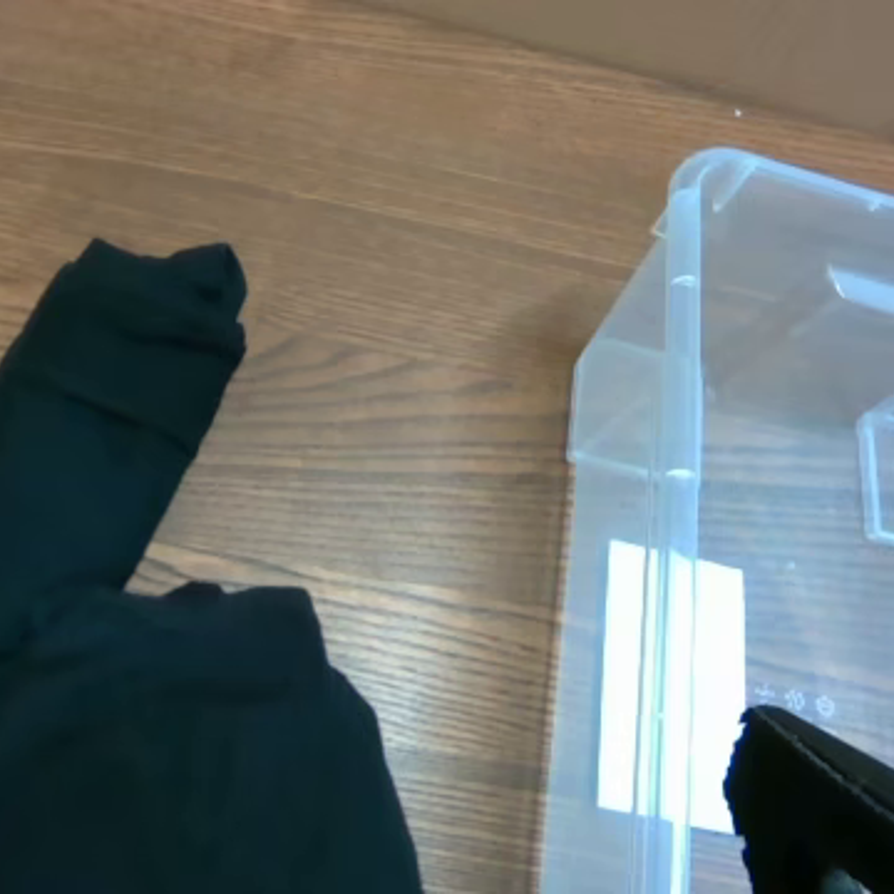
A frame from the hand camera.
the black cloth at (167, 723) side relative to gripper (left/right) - left
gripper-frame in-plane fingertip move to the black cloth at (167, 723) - left by 6.4cm, down by 15.4cm
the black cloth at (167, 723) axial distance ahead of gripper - 15.5cm
